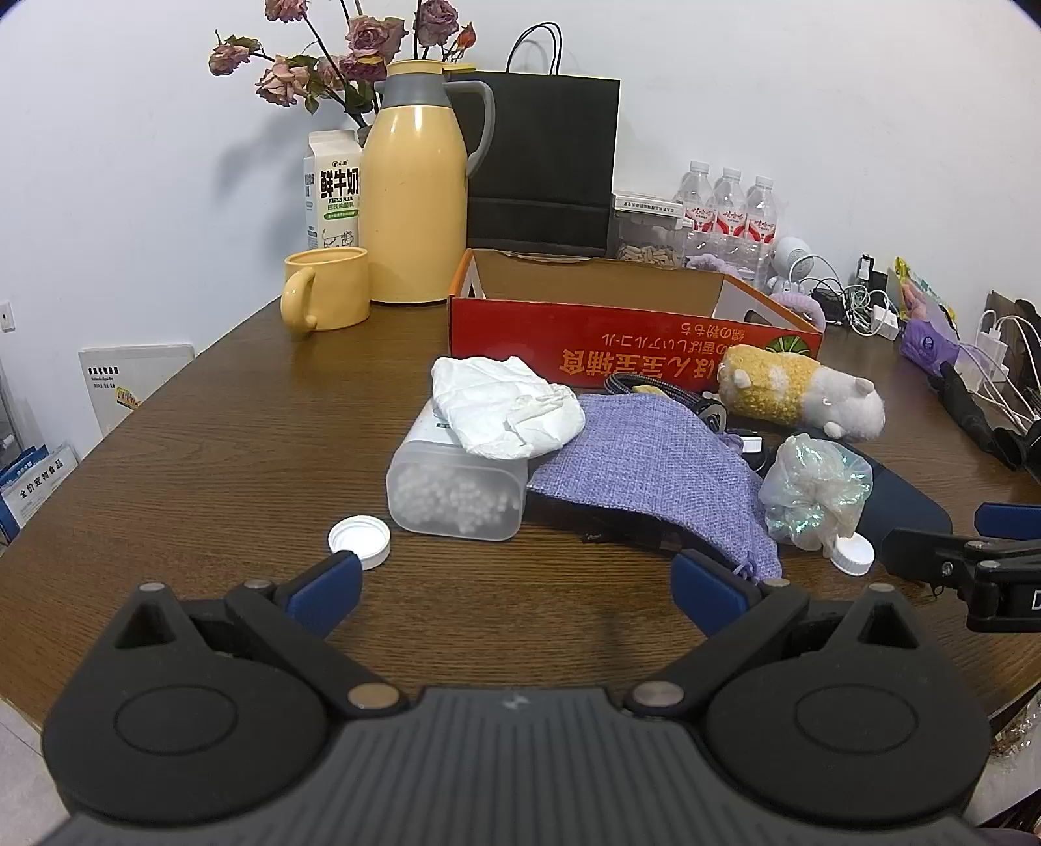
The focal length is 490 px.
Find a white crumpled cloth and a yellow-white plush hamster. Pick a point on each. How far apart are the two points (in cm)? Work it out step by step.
White crumpled cloth: at (500, 407), depth ≈ 23.7 cm
Yellow-white plush hamster: at (800, 388), depth ≈ 30.9 cm
Difference in the image plane ≈ 21.4 cm
Depth difference = 30.9 - 23.7 = 7.2 cm
Distance = √(difference in the image plane² + depth difference²) = √(21.4² + 7.2²) = 22.6 cm
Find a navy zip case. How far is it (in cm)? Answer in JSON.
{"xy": [904, 502], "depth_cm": 22.6}
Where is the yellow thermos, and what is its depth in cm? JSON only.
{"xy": [416, 196], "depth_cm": 49.7}
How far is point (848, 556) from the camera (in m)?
0.214
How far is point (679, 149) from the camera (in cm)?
67.9
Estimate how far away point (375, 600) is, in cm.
19.5
